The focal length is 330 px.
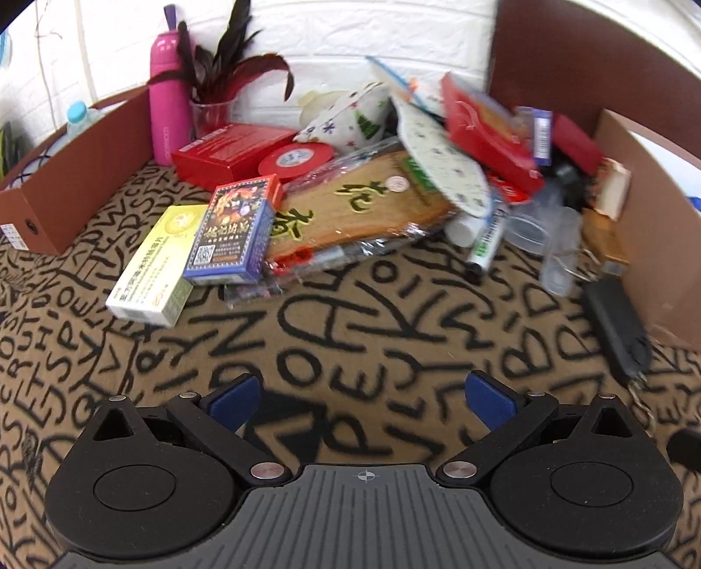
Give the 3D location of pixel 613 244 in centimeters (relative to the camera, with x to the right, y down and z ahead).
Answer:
(24.4, -5.2, 24.8)

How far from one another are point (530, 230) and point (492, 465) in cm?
23.8

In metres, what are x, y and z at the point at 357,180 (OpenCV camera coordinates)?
(-0.004, -0.093, 0.250)

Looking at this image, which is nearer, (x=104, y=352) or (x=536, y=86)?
(x=104, y=352)

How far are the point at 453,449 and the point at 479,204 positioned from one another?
0.515ft

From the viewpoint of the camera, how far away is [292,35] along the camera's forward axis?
30.2 cm

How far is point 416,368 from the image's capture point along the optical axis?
0.646ft

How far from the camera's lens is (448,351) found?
0.205 m

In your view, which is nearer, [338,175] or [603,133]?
[338,175]

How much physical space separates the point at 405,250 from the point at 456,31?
280 mm

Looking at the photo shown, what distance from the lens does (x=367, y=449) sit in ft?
0.541

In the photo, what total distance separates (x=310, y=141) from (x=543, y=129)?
0.233 meters

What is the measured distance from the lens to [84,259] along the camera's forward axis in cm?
25.2

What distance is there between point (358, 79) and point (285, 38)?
11.3cm

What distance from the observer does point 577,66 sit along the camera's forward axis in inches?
9.77

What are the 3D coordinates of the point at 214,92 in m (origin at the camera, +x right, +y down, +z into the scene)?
(-0.187, -0.258, 0.322)

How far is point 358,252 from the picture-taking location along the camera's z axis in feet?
0.763

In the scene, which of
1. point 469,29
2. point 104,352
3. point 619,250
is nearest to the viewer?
point 104,352

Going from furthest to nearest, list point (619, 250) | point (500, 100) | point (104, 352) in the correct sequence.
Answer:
1. point (500, 100)
2. point (619, 250)
3. point (104, 352)

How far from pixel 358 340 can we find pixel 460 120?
0.189 m

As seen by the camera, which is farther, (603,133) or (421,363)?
(603,133)

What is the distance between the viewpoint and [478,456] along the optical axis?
6.4 centimetres

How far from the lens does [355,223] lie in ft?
0.763
